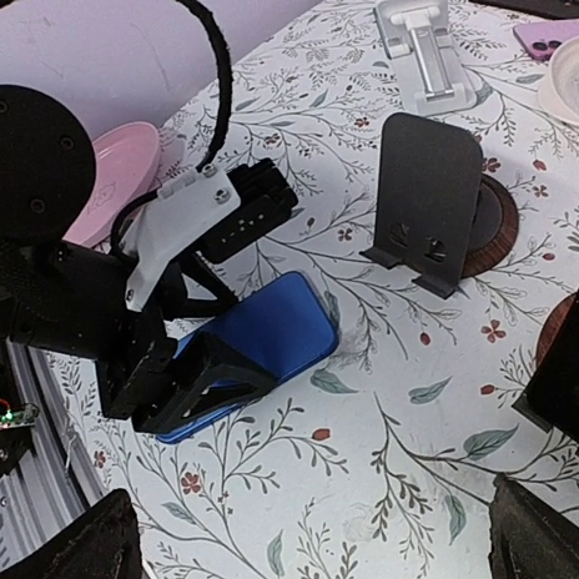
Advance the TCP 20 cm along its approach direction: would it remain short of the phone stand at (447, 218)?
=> no
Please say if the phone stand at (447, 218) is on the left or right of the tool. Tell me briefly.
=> The phone stand at (447, 218) lies to the gripper's right.
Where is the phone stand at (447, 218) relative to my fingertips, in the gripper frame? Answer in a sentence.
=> It's 7.8 cm to the right, 2.9 cm up and 16.6 cm forward.
